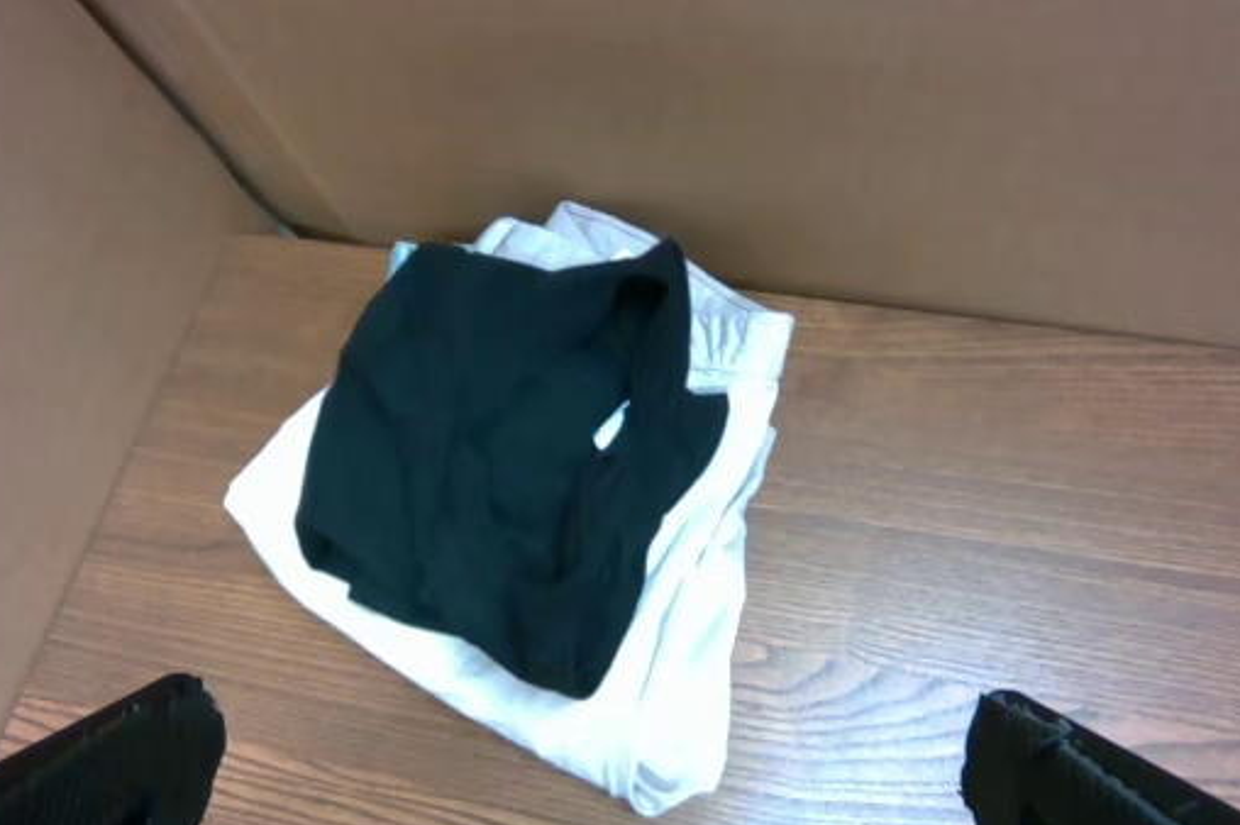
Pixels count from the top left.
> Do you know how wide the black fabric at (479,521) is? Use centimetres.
Approximately 21.1 cm.
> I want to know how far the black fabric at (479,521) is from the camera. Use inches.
Approximately 16.2 in.
